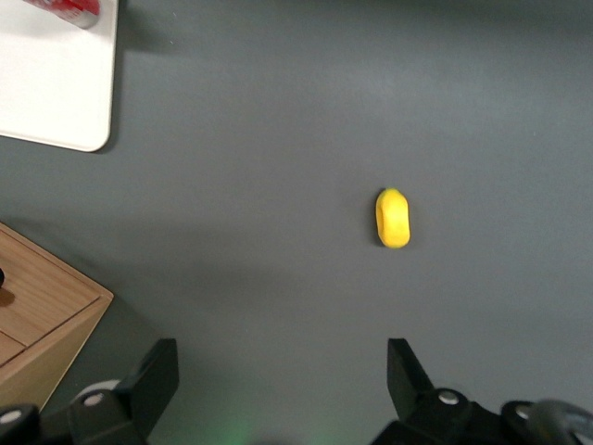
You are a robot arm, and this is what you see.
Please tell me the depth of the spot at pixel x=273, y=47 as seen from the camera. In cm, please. 48.1 centimetres.
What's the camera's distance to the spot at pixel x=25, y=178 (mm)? 524 millimetres.
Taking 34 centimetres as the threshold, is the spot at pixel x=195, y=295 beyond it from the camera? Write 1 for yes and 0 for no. 1
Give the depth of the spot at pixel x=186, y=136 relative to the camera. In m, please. 0.508 metres.
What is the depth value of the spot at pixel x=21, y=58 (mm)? 485 millimetres.
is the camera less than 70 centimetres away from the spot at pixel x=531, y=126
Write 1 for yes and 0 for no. 1
